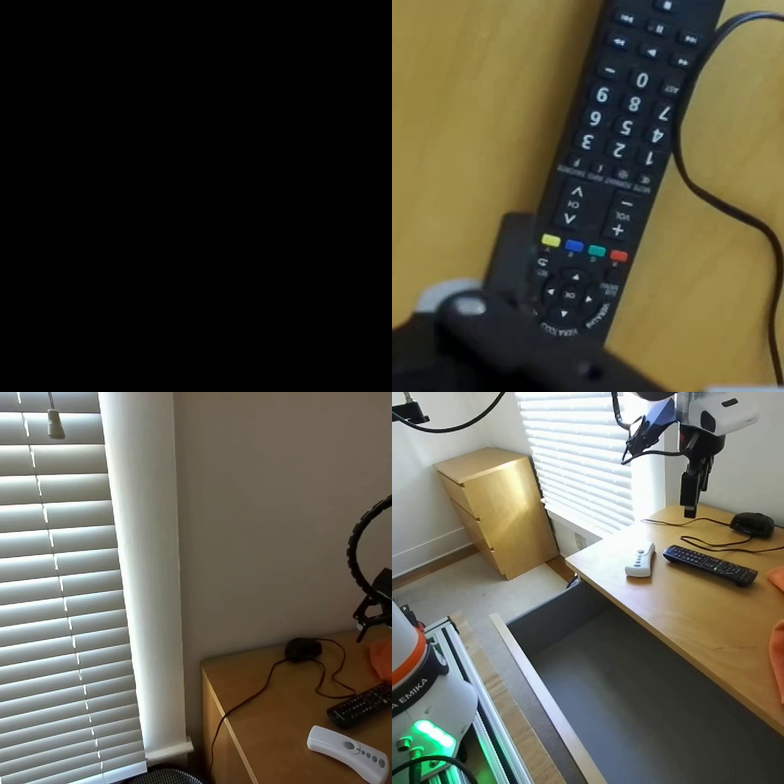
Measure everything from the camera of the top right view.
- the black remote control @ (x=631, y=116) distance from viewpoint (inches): 12
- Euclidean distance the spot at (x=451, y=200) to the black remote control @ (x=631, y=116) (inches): 4
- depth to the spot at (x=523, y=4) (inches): 12
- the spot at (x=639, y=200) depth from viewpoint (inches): 12
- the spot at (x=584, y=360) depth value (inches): 4
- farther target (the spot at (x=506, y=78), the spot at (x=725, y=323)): spot at (x=725, y=323)
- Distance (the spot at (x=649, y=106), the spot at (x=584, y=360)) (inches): 8
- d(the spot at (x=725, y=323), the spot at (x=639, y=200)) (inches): 4
